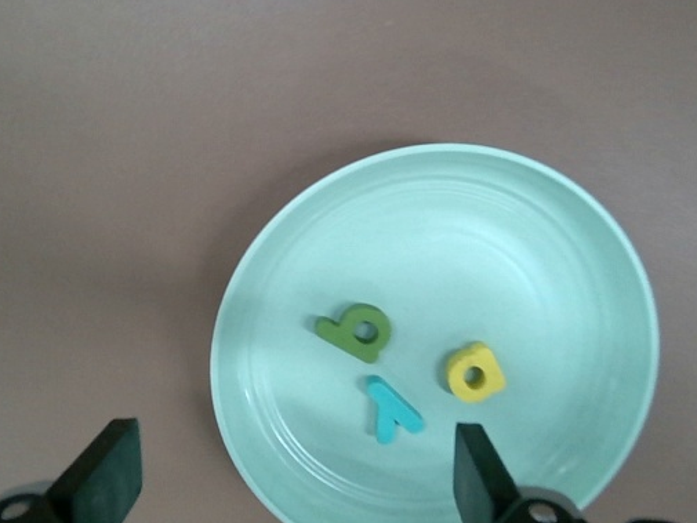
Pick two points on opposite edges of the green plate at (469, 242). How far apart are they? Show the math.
Actual size ≈ 19.7 cm
Opposite edges: (222, 437), (639, 263)
Size in pixels = √((639 - 222)² + (437 - 263)²) = 452 px
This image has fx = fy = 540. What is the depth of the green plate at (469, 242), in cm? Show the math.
Depth = focal length · actual size / size in pixels = 540 · 19.7 / 452 = 23.5 cm
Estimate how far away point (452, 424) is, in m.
0.262
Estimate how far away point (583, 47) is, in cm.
23.9
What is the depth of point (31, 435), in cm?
25.9
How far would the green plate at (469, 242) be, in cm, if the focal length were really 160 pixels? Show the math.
Depth = focal length · actual size / size in pixels = 160 · 19.7 / 452 = 7.0 cm
